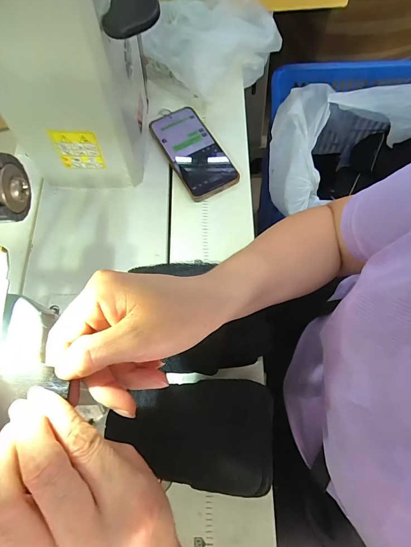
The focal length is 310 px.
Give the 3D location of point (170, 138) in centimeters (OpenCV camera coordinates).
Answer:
(-5.2, -19.9, 46.2)

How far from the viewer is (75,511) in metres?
0.134

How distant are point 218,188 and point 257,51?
247mm

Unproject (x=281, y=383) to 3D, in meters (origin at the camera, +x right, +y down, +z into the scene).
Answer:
(0.109, 0.159, 0.442)

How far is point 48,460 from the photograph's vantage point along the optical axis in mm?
138

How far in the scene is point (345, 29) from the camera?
0.877 metres

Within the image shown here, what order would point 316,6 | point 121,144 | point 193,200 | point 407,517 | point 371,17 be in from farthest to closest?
point 371,17 > point 316,6 > point 193,200 > point 121,144 > point 407,517

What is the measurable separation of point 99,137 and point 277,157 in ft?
1.233

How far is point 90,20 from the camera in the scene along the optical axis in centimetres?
25.0

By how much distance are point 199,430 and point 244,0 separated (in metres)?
0.643

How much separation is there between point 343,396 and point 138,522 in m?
0.159

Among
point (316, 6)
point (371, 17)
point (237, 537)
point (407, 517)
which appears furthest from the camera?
point (371, 17)

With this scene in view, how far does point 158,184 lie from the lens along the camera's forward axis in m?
0.451

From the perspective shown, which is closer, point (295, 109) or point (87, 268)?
point (87, 268)

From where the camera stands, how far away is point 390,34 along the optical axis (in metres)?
0.929

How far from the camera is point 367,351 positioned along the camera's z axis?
0.217 metres

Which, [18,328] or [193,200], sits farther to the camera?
[193,200]

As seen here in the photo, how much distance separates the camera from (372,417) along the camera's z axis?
20.4 centimetres

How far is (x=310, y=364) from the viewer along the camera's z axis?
409 mm

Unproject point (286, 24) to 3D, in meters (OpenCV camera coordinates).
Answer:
(0.222, -0.684, 0.858)

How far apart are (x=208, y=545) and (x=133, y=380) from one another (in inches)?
8.76

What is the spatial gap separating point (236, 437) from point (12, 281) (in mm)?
312

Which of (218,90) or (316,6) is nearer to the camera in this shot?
(218,90)
